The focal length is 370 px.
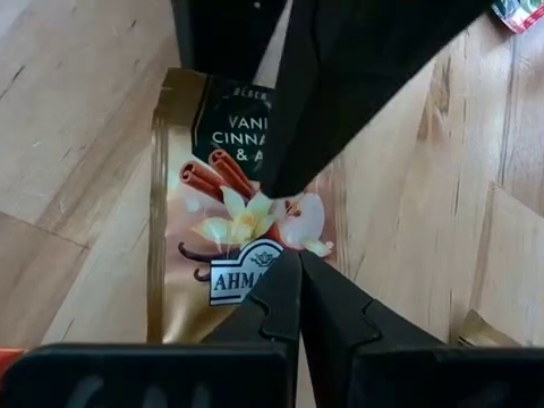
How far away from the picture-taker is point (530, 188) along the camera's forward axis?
143 millimetres

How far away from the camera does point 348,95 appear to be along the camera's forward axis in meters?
0.064

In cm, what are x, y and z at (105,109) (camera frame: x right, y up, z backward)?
(-3.8, 2.2, -8.4)

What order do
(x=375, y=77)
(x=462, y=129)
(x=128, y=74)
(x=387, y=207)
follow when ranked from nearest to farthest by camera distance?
1. (x=375, y=77)
2. (x=128, y=74)
3. (x=387, y=207)
4. (x=462, y=129)

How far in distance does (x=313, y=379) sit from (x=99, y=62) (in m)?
0.089

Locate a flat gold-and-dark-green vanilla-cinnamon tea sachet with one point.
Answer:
[228,227]

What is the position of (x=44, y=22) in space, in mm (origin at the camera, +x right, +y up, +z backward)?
(-51, 41, -81)

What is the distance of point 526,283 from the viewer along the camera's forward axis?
13.4 cm

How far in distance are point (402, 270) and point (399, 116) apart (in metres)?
0.050

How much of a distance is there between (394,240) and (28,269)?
0.095m

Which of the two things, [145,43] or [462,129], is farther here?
[462,129]

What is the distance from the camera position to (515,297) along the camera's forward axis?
13.0 centimetres

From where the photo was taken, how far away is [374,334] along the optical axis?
2.40 inches

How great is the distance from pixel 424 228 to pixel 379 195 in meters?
0.020

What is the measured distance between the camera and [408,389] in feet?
0.139

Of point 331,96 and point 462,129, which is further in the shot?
point 462,129

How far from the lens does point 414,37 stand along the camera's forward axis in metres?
0.054

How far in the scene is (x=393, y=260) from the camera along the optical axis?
0.363 feet
